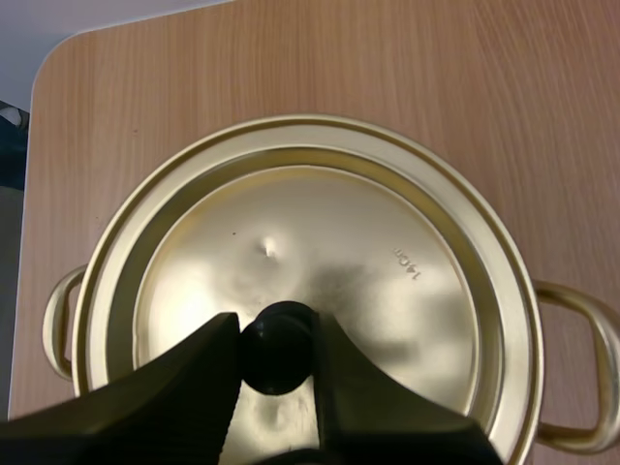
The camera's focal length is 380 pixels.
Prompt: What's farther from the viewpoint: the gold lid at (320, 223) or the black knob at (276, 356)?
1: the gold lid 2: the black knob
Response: 1: the gold lid

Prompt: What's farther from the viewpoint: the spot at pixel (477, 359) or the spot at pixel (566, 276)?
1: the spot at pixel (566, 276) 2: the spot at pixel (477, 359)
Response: 1: the spot at pixel (566, 276)

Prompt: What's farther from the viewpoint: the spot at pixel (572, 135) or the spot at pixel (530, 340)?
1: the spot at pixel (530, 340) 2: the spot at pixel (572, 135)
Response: 2: the spot at pixel (572, 135)

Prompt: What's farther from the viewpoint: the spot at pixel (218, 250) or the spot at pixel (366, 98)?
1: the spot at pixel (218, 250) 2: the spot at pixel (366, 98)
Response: 2: the spot at pixel (366, 98)

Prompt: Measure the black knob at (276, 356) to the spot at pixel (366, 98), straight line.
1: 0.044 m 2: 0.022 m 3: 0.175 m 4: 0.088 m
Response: 3: 0.175 m

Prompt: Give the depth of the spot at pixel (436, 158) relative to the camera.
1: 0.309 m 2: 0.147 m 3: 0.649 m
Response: 2: 0.147 m

